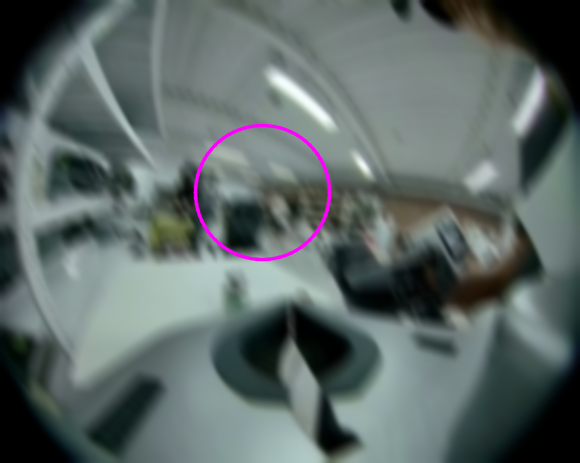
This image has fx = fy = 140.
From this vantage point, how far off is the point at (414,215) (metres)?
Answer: 3.27
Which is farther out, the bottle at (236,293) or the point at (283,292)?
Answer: point at (283,292)
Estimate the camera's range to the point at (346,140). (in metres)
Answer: 2.61
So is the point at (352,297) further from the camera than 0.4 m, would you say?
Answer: nope
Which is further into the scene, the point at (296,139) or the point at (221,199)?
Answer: point at (221,199)
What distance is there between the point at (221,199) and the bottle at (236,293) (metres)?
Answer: 5.87
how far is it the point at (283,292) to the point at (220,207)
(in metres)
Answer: 5.64
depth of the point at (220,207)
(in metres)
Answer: 5.26
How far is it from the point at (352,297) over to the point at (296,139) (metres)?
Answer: 3.78
